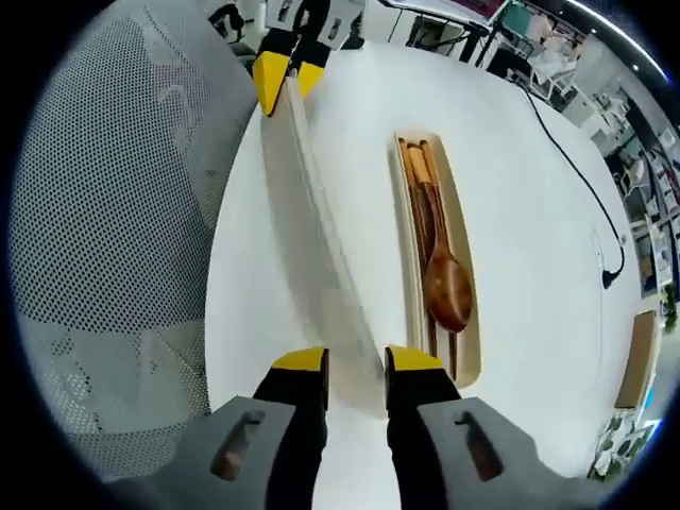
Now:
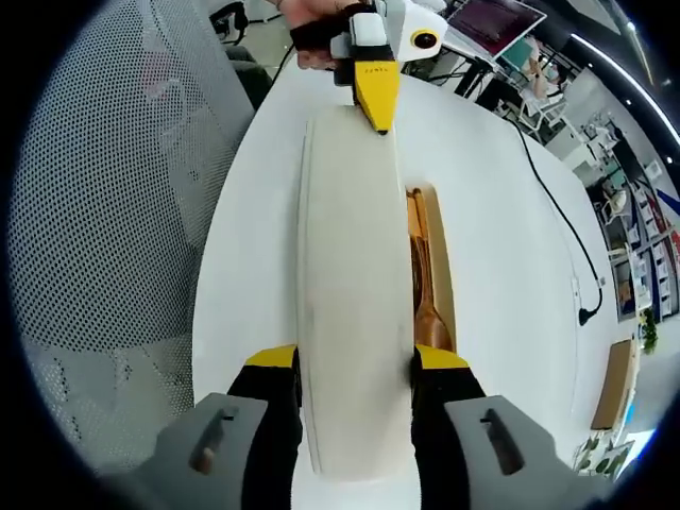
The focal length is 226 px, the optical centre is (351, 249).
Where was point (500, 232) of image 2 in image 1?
[514, 185]
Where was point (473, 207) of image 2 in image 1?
[483, 161]
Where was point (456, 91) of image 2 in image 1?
[461, 59]
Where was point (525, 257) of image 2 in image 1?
[542, 211]
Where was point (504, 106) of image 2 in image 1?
[514, 76]
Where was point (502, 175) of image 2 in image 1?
[510, 134]
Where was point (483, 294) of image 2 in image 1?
[502, 244]
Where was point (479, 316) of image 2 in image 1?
[499, 265]
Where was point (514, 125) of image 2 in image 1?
[520, 91]
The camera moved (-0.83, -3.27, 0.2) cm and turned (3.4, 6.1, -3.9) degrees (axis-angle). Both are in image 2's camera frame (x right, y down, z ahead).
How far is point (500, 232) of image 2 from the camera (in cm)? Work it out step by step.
Match in image 1: (514, 185)
Lens distortion: too large to triangulate
Depth: about 25.7 cm
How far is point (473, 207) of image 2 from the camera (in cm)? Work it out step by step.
Match in image 1: (483, 161)
Lens distortion: too large to triangulate
Depth: about 25.8 cm
